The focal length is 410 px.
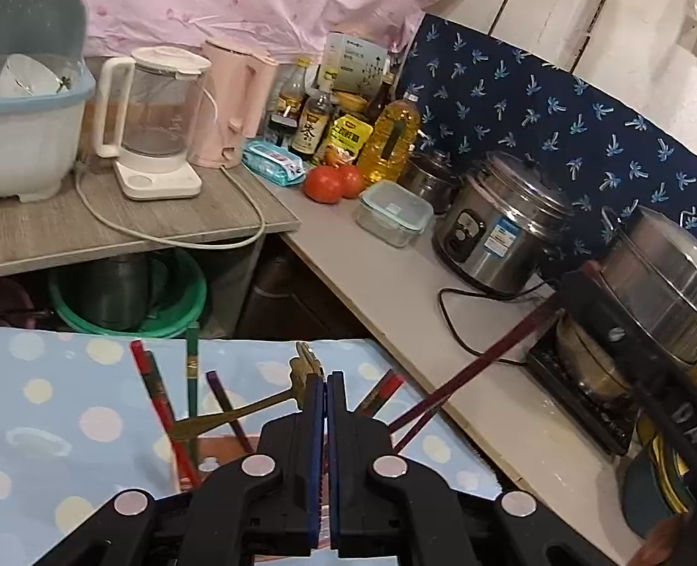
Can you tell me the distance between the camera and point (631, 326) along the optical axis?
0.137 metres

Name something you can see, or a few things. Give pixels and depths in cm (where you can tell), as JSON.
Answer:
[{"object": "gold spoon", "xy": [244, 412]}, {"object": "glass kettle", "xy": [157, 123]}, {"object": "pink kettle", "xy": [238, 103], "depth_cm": 70.1}, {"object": "steel steamer pot", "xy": [661, 285], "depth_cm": 51.2}, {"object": "rice cooker", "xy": [506, 224], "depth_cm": 78.4}, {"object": "blue dotted cloth", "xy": [23, 446], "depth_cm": 30.2}]

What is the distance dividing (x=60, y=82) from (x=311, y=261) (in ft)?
1.760

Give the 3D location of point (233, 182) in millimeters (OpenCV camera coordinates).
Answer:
(-220, -193, 758)

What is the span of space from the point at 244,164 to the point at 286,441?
0.889 meters

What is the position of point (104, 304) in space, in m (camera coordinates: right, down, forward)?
(-0.485, 0.045, 0.722)

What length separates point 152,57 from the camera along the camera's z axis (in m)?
0.524

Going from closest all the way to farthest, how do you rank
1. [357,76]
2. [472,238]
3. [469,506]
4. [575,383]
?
[469,506], [575,383], [472,238], [357,76]

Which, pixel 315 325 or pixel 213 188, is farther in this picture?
pixel 315 325

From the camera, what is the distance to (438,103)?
1160 millimetres

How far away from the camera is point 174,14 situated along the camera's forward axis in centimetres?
65.7

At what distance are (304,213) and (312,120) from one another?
0.314 meters

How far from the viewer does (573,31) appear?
88.8 centimetres

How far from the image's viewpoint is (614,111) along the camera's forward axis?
79.7cm

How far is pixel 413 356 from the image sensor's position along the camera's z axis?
0.631 metres

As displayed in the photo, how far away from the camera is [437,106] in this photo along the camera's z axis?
1.168m

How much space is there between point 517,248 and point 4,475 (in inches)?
35.83

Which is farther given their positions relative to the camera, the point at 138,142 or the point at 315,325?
the point at 315,325
